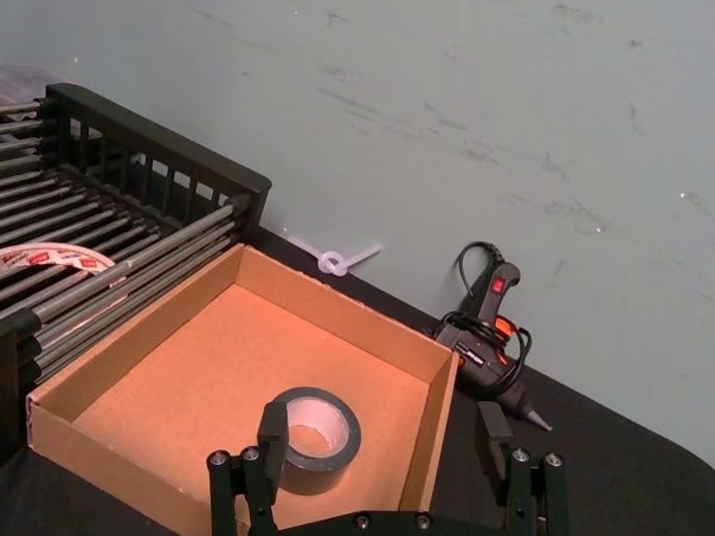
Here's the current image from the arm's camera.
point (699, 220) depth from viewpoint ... 35.7 cm
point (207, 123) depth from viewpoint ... 47.8 cm
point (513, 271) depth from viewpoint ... 39.6 cm
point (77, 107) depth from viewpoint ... 39.9 cm
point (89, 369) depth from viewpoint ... 25.0 cm
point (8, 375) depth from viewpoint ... 20.1 cm
